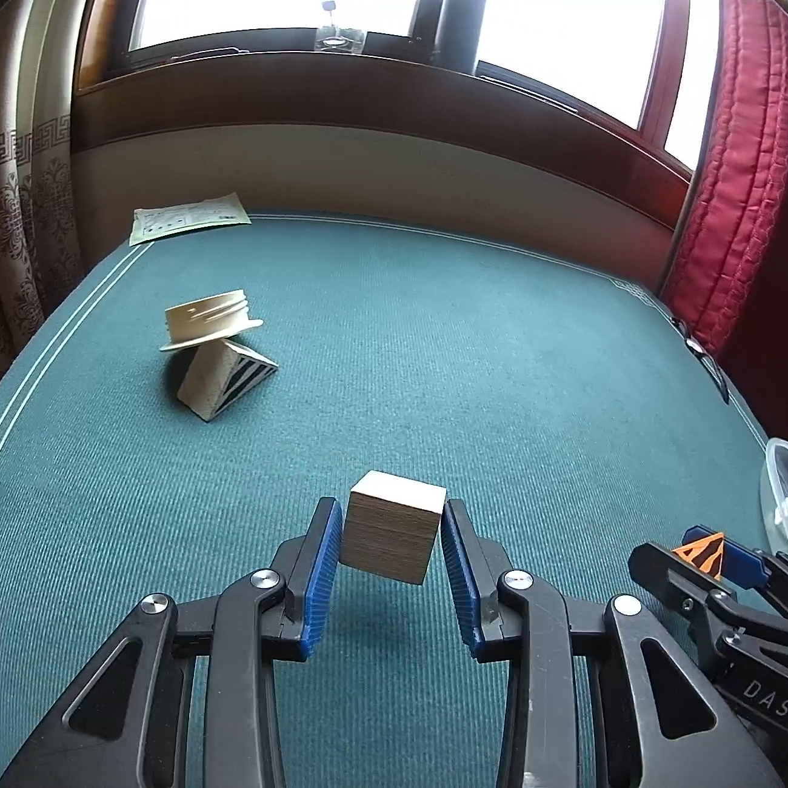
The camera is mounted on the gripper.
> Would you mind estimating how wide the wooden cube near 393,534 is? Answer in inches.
approx. 1.2 in
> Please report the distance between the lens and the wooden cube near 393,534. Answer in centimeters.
approx. 11.4 cm
